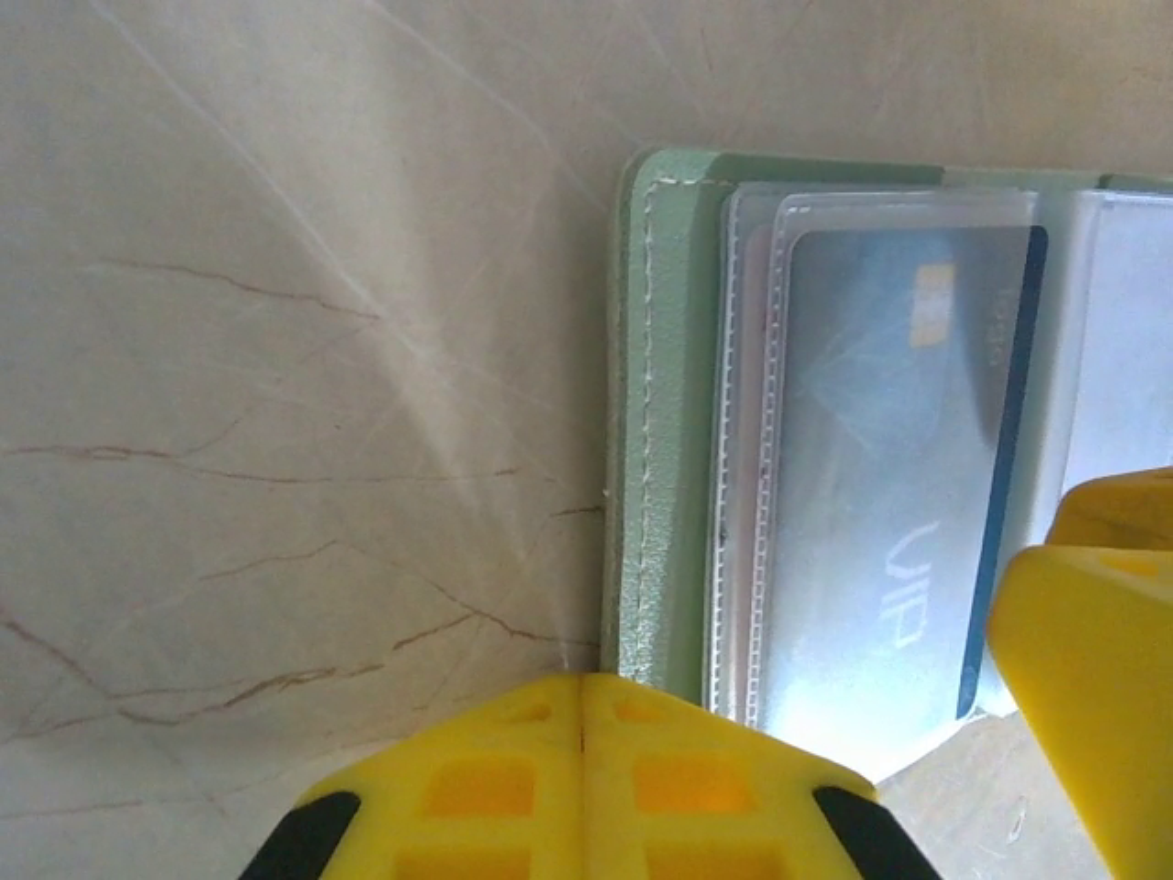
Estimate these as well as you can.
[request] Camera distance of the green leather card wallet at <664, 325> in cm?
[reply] 8.1
